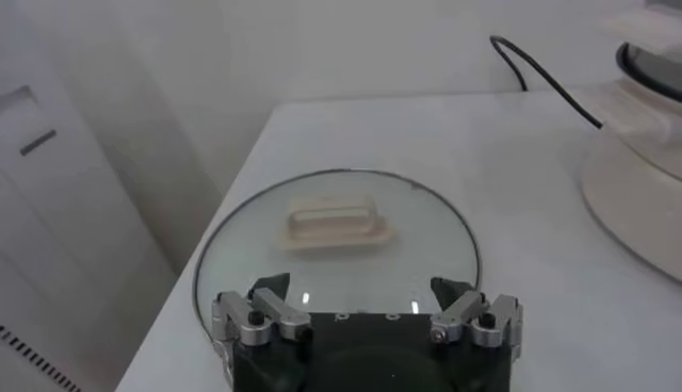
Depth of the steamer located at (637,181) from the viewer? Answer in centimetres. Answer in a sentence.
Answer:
From the viewpoint of this photo, the steamer located at (637,181) is 30.3 cm away.
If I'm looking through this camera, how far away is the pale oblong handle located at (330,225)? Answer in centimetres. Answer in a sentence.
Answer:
Measured from the camera, the pale oblong handle located at (330,225) is 32.7 cm away.
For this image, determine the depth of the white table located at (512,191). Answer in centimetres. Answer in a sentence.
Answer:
From where the picture was taken, the white table located at (512,191) is about 41.5 cm away.
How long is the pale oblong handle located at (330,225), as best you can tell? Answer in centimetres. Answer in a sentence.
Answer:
The true length of the pale oblong handle located at (330,225), not its pixel size, is 9.6 cm.
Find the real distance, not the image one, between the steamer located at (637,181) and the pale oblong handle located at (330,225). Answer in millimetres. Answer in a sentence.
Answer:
Measured point to point, the steamer located at (637,181) and the pale oblong handle located at (330,225) are 273 mm apart.
